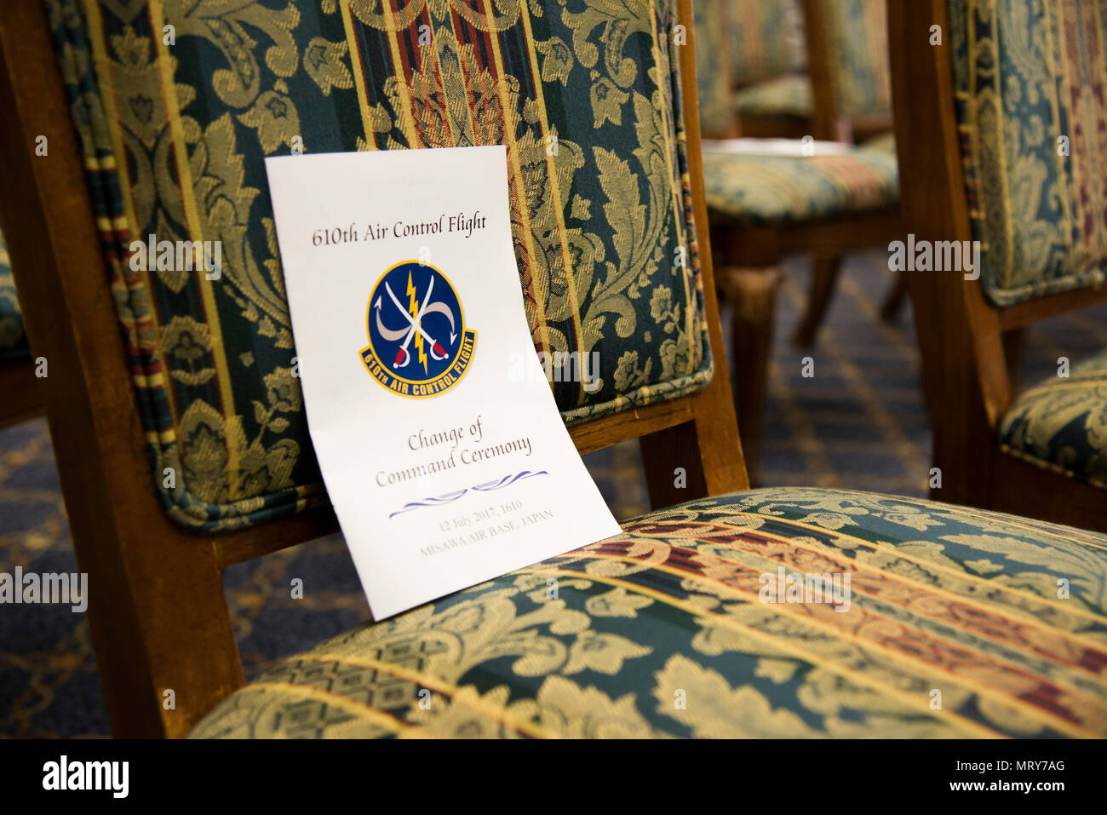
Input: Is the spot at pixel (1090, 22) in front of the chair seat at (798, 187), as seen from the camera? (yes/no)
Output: Yes
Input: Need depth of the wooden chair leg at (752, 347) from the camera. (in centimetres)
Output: 251.6 centimetres
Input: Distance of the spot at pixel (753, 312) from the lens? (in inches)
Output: 97.5 inches
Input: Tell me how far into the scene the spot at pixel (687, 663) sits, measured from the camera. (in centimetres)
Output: 102.1 centimetres
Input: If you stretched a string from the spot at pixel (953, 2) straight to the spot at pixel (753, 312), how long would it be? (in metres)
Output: 0.919 metres
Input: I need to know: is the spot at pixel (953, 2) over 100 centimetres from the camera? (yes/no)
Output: Yes
